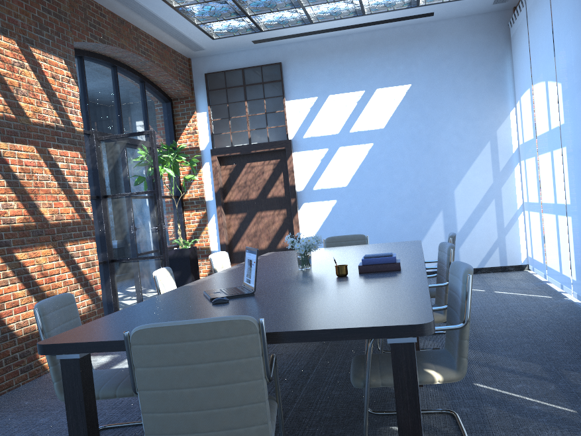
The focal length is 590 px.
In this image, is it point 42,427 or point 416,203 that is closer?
point 42,427

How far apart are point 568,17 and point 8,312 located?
5.91m

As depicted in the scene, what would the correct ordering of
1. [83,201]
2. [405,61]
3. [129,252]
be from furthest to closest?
1. [405,61]
2. [129,252]
3. [83,201]

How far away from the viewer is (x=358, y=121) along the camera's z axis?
9.52 meters

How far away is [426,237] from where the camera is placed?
9.36m

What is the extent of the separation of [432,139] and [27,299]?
6403 mm

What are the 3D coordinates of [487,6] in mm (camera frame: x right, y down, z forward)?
(2929, -3127, 8767)

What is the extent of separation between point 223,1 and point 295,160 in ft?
9.77

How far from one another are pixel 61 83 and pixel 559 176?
5.55 m

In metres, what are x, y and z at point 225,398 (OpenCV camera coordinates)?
(-0.26, 0.71, 2.30)

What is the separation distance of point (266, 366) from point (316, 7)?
678 cm

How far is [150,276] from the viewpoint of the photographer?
24.7 ft

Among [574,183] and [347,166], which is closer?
[574,183]

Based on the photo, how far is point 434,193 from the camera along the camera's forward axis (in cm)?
931

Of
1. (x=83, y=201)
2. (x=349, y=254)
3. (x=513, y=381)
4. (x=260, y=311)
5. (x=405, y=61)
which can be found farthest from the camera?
(x=405, y=61)

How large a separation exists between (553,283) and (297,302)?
5394 mm

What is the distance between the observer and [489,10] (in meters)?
8.93

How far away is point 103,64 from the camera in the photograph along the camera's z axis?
8.08 meters

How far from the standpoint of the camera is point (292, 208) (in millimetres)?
9702

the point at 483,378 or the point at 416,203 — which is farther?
the point at 416,203

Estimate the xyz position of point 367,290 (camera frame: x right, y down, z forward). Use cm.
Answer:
(44, 41, 332)

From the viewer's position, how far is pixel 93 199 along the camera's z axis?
24.5 ft

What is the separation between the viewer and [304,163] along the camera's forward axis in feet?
31.9
